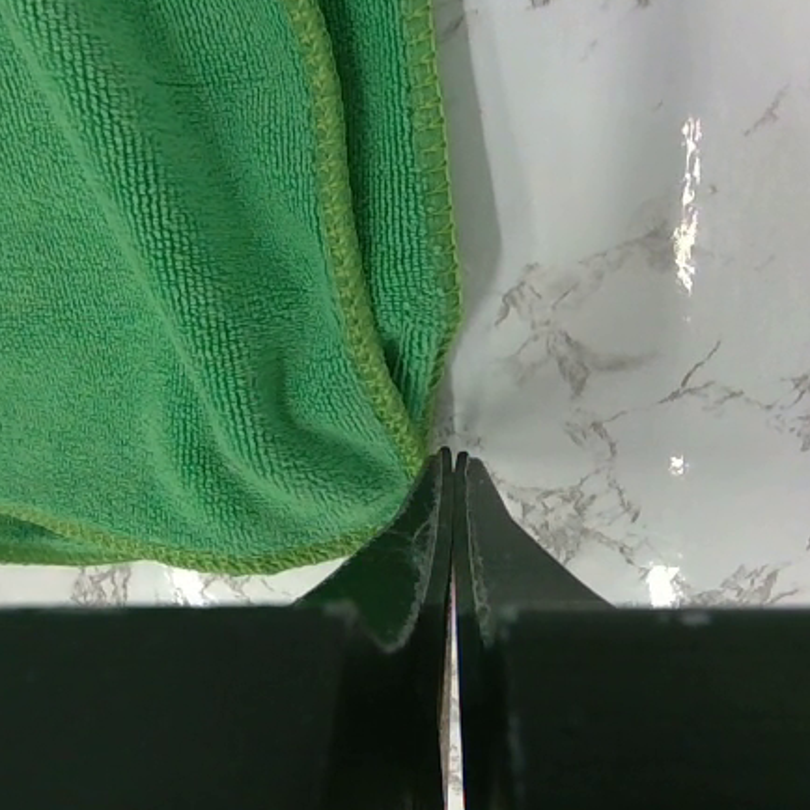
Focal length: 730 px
| the green towel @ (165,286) lateral side vs the fingertips | left |
| the green towel camera depth | 13.5 centimetres |
